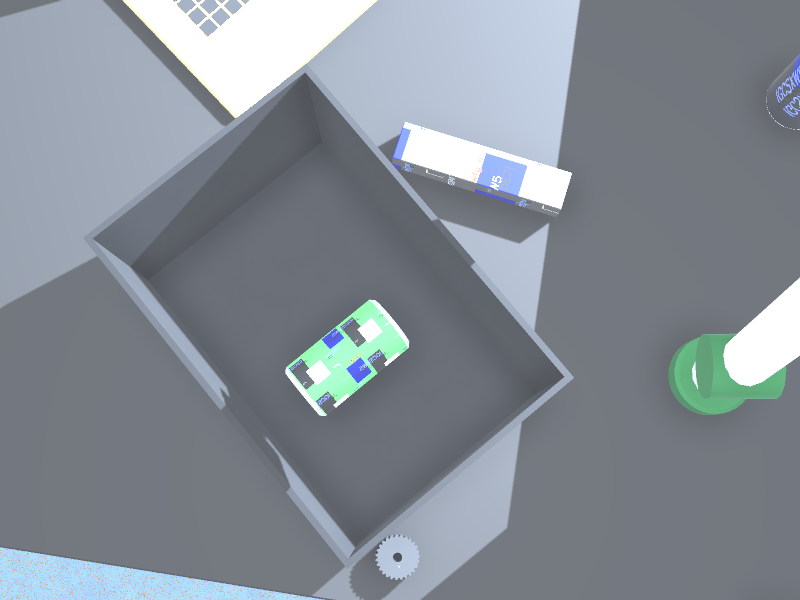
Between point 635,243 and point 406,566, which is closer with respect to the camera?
point 406,566

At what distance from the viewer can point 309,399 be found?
3.677ft

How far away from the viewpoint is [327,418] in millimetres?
1180

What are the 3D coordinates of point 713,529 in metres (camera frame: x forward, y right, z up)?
(1.164, 0.335, -0.245)

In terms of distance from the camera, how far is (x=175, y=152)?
1230 millimetres

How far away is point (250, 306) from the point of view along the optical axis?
1.199 metres

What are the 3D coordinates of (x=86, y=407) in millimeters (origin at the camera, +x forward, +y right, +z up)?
(1185, -341, -117)

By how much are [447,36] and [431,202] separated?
19.6 cm

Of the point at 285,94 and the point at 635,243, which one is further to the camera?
the point at 635,243

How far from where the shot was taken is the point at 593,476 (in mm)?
1173

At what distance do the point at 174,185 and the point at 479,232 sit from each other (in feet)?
1.174

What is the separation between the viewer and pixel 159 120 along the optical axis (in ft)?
4.053

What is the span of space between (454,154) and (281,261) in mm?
224

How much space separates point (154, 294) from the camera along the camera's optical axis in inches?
45.12

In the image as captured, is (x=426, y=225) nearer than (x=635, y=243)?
Yes

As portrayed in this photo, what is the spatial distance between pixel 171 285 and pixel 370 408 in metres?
0.258

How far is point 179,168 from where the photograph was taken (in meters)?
1.000

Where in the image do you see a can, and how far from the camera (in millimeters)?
(347, 357), 1124 millimeters
